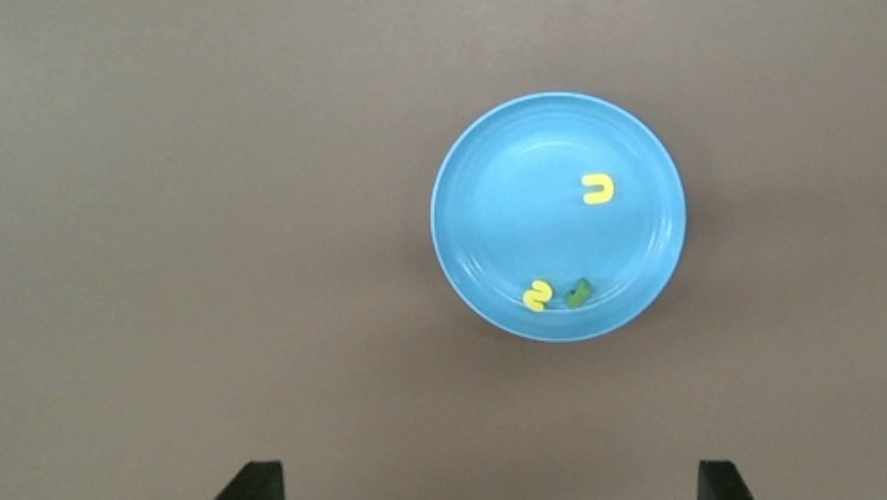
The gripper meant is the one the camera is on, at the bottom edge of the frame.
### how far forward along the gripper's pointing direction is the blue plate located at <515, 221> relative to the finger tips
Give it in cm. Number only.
40.5

